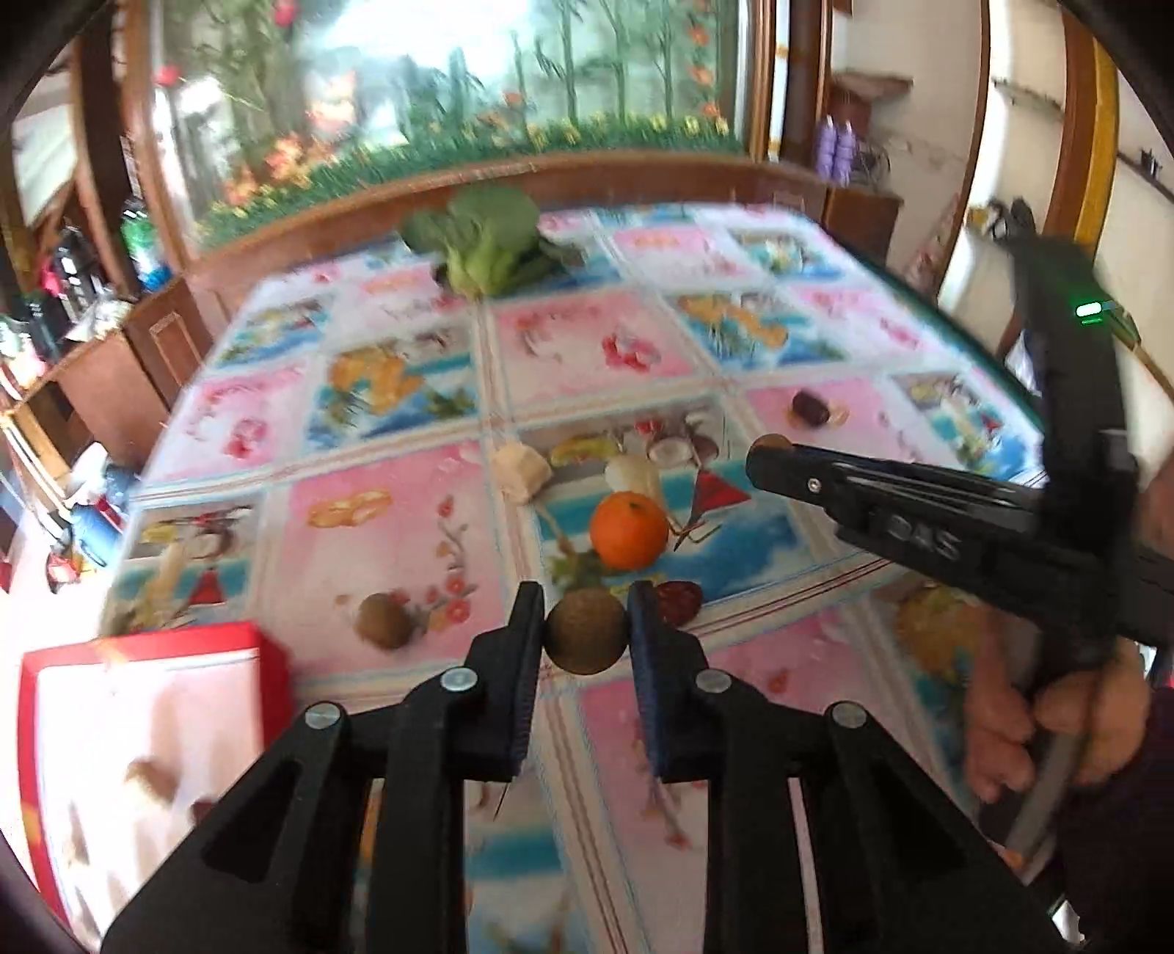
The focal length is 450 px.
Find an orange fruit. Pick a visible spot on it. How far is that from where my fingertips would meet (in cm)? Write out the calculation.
Where the fingertips would meet: at (581, 601), depth ≈ 13.1 cm
Orange fruit: at (629, 528), depth ≈ 17.8 cm
Ahead = object depth - fingertip depth = 17.8 - 13.1 = 4.7 cm
Right of the fingertips ≈ 1.9 cm
Down from the fingertips ≈ -1.7 cm
Total distance = sqrt(ahead^2 + right^2 + down^2) = sqrt(4.7^2 + 1.9^2 + (-1.7)^2) = 5.3 cm
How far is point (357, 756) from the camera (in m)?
0.062
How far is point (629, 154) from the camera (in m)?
1.011
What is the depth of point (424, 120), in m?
0.844
